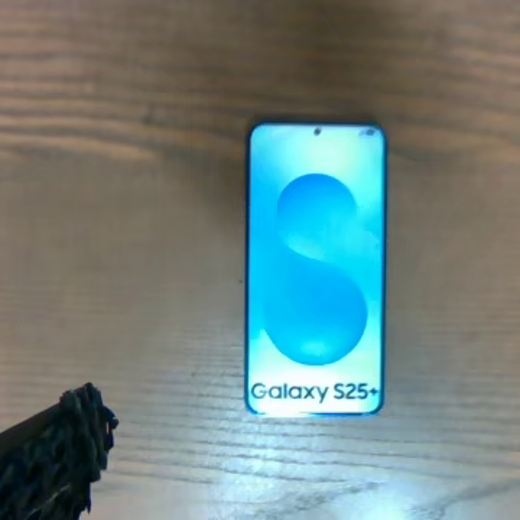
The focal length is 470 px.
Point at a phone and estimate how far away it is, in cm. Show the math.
Position in the image: (315, 161)
Opposite edges: (313, 414), (317, 124)
Size in the image = √((317 − 313)² + (414 − 124)²) = 290 px
True size ≈ 15.6 cm
Depth = focal length × true size / size in the image = 470 × 15.6 / 290 = 25.3 cm
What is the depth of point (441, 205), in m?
0.27
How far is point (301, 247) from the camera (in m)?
0.25
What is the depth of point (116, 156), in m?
0.26
